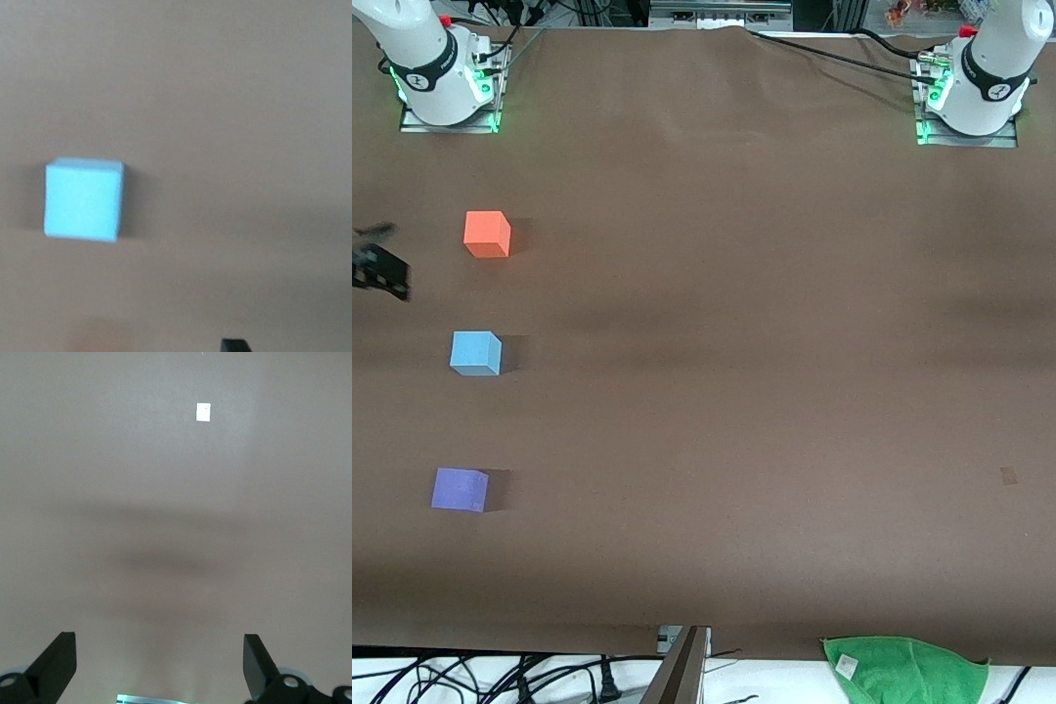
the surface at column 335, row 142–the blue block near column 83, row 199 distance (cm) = 24
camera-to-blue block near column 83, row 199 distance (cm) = 41
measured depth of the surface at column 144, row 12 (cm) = 45
